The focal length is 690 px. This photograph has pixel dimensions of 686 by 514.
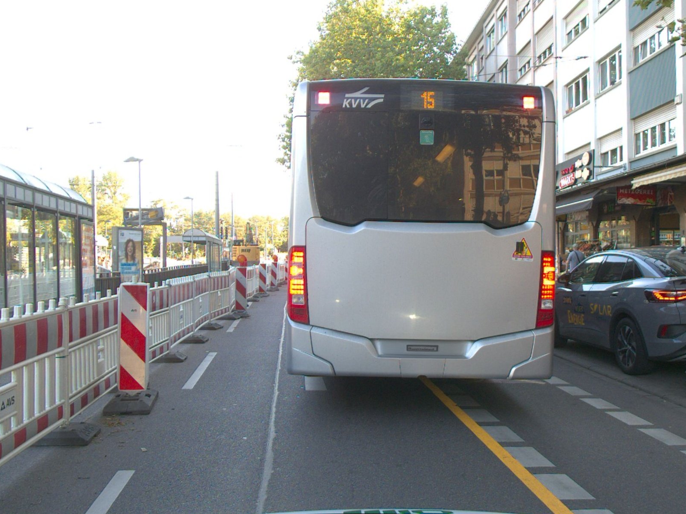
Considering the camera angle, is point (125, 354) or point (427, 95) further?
point (125, 354)

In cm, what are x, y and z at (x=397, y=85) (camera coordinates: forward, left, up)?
(632, -50, 150)

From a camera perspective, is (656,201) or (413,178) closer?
(413,178)

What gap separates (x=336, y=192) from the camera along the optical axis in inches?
248

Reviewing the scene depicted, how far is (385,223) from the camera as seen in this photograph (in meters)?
6.23

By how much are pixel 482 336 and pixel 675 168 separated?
1201cm

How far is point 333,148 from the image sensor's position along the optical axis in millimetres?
6366

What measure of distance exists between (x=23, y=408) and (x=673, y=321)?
23.3 feet

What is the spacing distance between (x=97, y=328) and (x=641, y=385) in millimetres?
6292

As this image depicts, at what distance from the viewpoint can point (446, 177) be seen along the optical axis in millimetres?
6274

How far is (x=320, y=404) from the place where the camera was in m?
6.21

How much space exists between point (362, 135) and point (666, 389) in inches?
186

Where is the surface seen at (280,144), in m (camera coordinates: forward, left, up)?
(43.46, 3.91, 6.75)

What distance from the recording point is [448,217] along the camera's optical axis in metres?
6.27

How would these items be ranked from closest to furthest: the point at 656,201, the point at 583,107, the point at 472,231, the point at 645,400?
the point at 472,231 → the point at 645,400 → the point at 656,201 → the point at 583,107

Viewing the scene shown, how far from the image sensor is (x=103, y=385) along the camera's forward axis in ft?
22.1

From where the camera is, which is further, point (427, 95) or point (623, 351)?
point (623, 351)

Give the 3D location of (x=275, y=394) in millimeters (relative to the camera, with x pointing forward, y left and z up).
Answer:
(7640, 741, -1442)

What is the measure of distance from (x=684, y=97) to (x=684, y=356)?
521 inches

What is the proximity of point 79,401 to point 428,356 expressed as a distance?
11.1ft

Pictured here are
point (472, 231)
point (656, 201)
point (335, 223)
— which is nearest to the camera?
point (472, 231)

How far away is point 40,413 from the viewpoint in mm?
5139

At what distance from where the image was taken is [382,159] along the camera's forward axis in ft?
20.6
